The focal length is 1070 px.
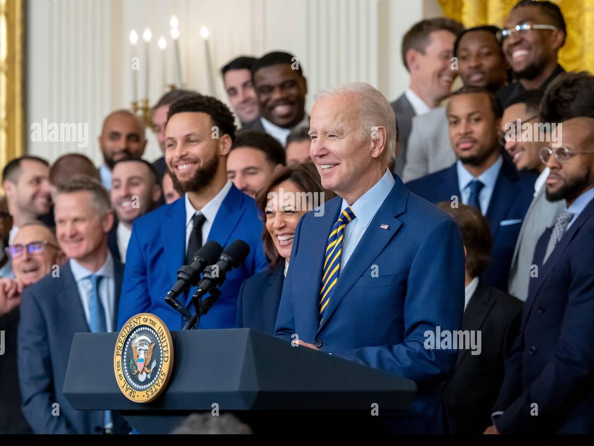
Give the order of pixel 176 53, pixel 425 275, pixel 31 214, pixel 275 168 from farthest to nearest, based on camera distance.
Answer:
pixel 176 53 → pixel 31 214 → pixel 275 168 → pixel 425 275

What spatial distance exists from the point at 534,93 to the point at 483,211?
0.60m

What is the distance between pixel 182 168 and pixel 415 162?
187 centimetres

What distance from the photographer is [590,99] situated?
462 cm

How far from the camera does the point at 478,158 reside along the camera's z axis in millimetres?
4971

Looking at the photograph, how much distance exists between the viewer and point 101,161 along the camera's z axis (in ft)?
24.9

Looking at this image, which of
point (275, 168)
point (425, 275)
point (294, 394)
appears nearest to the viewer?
point (294, 394)

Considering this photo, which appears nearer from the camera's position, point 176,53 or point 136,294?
point 136,294

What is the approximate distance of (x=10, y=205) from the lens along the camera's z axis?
6.35m

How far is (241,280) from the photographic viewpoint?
4.04 metres

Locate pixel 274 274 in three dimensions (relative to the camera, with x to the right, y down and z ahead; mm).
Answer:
(-83, 187, 3880)

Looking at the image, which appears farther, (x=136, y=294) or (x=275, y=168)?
(x=275, y=168)

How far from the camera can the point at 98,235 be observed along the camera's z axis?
5065mm

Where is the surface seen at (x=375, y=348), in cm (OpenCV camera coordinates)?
(19, 31, 264)

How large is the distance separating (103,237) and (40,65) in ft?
11.3

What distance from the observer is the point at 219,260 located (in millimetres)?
2779

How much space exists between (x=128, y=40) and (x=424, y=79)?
2828 millimetres

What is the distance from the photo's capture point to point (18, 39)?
26.6ft

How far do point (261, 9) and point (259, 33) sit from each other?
166 millimetres

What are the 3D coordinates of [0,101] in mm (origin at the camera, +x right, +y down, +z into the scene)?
(-2215, -904, 8032)

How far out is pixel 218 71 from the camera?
7.64 metres

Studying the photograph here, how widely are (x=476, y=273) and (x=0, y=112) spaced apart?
476 cm
